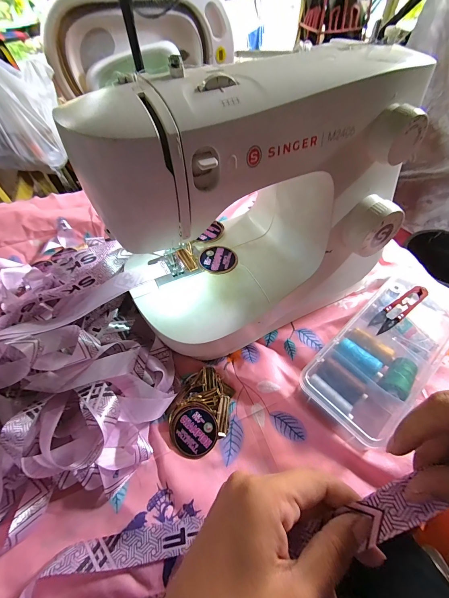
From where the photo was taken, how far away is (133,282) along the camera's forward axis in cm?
33.8

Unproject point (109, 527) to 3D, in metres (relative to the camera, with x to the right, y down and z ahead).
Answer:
(-0.111, 0.220, 0.262)

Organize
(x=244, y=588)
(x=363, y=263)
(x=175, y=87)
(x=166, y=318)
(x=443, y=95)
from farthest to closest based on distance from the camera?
(x=443, y=95) → (x=363, y=263) → (x=166, y=318) → (x=175, y=87) → (x=244, y=588)

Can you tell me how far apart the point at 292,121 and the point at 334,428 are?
0.313 metres

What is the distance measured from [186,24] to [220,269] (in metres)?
1.557

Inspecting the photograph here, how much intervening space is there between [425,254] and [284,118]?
1208 mm

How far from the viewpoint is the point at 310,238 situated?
33.7 cm

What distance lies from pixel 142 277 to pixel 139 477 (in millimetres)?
223

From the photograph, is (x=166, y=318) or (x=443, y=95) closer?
(x=166, y=318)

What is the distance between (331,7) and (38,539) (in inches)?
81.17

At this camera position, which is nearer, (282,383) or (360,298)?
(282,383)

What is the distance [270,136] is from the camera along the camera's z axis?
0.218m

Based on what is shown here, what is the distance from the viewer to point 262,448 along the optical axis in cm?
29.9

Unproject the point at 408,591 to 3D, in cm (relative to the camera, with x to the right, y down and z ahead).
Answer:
(22.0, 34.9, 32.5)

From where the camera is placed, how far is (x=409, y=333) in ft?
1.195

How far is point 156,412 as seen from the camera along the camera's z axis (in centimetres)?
30.8

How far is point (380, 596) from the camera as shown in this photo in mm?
315

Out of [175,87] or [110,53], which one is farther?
[110,53]

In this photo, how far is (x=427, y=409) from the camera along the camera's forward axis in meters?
0.146

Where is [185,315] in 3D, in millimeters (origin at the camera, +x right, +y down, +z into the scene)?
(-44, 19, 312)

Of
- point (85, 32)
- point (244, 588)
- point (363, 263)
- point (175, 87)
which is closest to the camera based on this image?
point (244, 588)

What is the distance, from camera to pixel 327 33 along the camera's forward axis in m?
1.365

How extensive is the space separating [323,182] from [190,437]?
311mm
